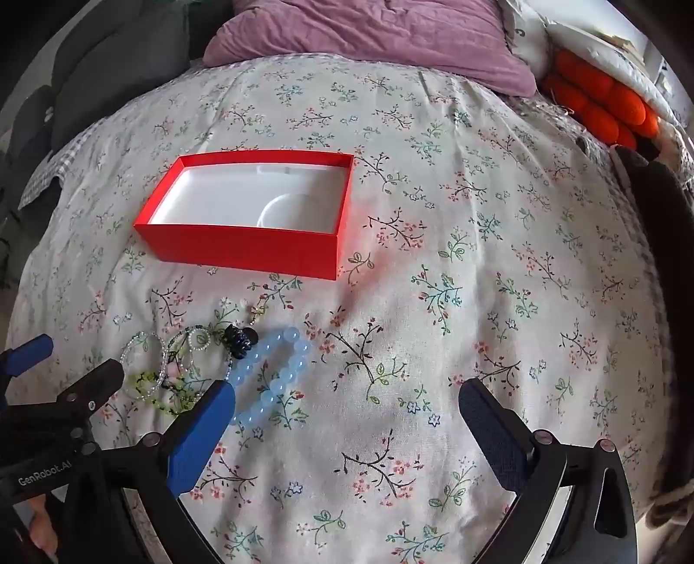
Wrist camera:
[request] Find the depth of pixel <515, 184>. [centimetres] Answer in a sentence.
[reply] The distance between the lens and pixel <515, 184> is 26.7 centimetres.
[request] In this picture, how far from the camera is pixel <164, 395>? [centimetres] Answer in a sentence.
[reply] The camera is separated from pixel <164, 395> by 16.8 centimetres.
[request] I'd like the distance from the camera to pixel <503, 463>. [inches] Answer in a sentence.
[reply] The range from the camera to pixel <503, 463> is 2.6 inches.
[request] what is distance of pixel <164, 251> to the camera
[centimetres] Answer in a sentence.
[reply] Measured from the camera, pixel <164, 251> is 19.9 centimetres away.
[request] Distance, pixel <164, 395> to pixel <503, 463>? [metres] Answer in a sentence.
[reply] The direct distance between pixel <164, 395> and pixel <503, 463> works out to 0.224 metres.
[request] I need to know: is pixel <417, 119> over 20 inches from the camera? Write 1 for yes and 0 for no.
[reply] 0
